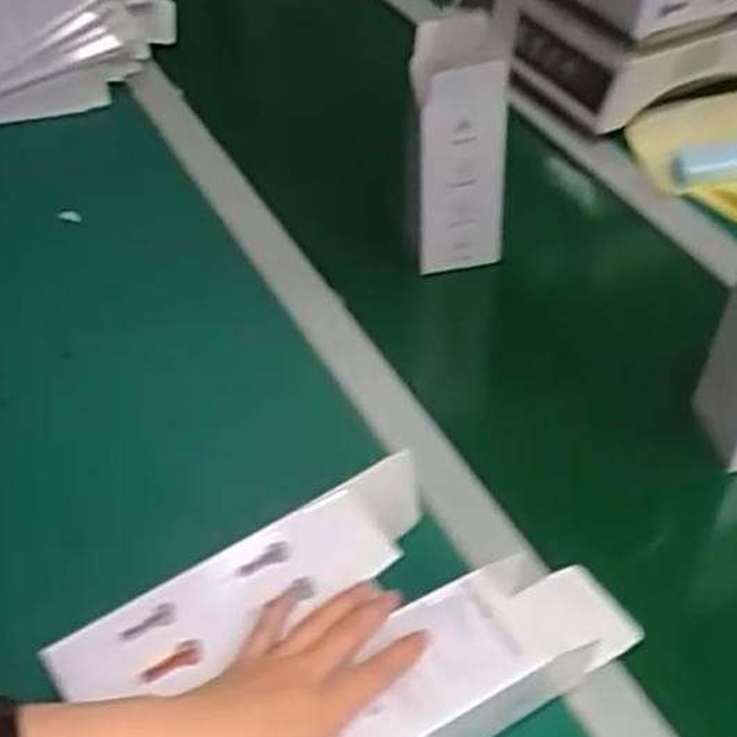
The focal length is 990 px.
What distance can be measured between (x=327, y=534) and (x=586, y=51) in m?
0.63

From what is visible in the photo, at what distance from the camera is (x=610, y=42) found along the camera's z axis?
965 mm

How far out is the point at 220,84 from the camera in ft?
3.91

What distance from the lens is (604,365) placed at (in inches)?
47.84

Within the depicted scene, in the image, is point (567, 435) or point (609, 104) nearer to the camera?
point (609, 104)

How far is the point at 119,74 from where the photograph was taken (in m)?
1.11

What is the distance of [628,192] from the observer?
100.4 centimetres

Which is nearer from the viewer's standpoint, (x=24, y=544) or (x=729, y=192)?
(x=24, y=544)

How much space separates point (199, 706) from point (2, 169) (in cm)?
69.3

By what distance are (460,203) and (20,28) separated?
582 mm

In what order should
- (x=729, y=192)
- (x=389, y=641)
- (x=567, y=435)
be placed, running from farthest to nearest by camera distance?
(x=567, y=435)
(x=729, y=192)
(x=389, y=641)

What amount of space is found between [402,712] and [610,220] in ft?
2.41

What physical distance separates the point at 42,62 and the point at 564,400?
735 millimetres

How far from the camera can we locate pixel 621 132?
1030 mm

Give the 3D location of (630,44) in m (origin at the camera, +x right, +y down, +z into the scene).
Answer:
(0.253, -0.312, 0.943)

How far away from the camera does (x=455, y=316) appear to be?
1280 mm

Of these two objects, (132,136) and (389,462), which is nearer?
(389,462)

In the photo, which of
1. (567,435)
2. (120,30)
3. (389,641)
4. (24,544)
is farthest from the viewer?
(567,435)

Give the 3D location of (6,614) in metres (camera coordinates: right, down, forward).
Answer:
(-0.289, 0.198, 0.803)

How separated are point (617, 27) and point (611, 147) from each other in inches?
5.23

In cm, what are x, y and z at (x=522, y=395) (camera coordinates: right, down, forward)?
(20.3, 3.5, 128.4)

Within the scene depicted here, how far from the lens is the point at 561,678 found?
21.89 inches

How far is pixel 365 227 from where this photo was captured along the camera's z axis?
1245 millimetres
